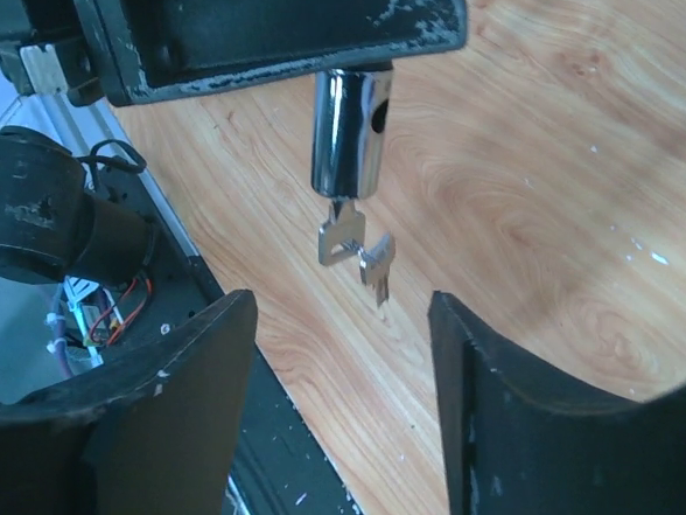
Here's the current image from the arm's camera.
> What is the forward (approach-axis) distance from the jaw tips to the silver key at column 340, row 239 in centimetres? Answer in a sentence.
Projected onto the approach axis, the distance from the fingertips to the silver key at column 340, row 239 comes to 2.3cm.
